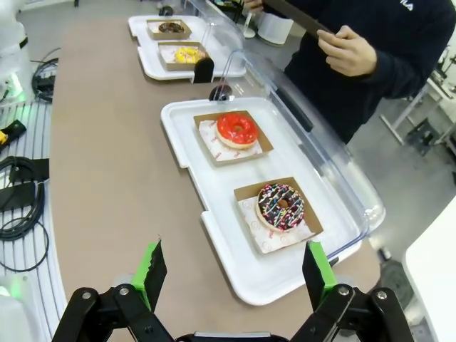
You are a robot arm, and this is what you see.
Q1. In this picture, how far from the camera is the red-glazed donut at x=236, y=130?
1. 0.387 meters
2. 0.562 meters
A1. 2.

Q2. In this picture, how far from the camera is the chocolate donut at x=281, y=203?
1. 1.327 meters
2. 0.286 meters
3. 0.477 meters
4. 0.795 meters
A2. 3.

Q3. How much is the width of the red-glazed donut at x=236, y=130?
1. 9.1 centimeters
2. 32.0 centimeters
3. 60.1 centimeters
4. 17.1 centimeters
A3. 1.

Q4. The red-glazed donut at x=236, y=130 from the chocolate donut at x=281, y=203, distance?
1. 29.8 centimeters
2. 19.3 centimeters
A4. 2.

